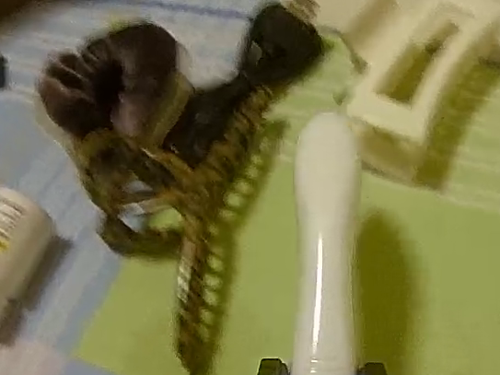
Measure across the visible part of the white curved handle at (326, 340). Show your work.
Physical size ≈ 1.2 cm
Edge pixels: (294, 340), (355, 341)
Size in pixels = √((355 − 294)² + (341 − 340)²) = 61 px
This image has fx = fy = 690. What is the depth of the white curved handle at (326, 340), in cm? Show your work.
Depth = focal length × physical size / size in pixels = 690 × 1.2 / 61 = 13.6 cm
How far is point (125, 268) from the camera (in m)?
0.241
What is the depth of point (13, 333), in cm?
22.9
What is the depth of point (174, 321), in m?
0.226
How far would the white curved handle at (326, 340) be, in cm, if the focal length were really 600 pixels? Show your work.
Depth = focal length × physical size / size in pixels = 600 × 1.2 / 61 = 11.8 cm
